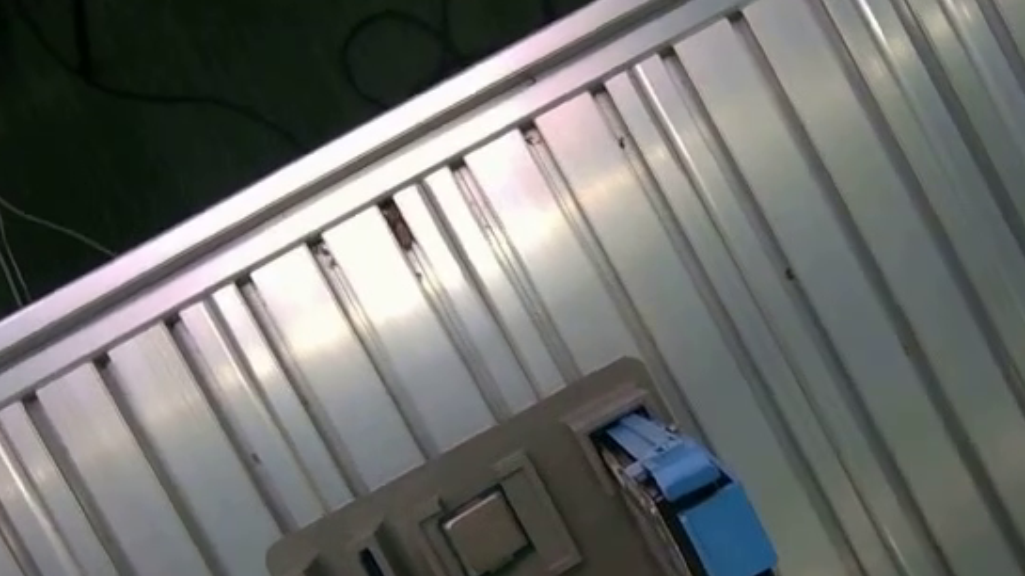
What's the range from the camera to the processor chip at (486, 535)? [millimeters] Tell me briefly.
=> From where the picture was taken, the processor chip at (486, 535) is about 355 mm away.
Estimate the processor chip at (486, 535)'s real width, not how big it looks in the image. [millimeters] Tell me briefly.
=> For the processor chip at (486, 535), the width is 34 mm.
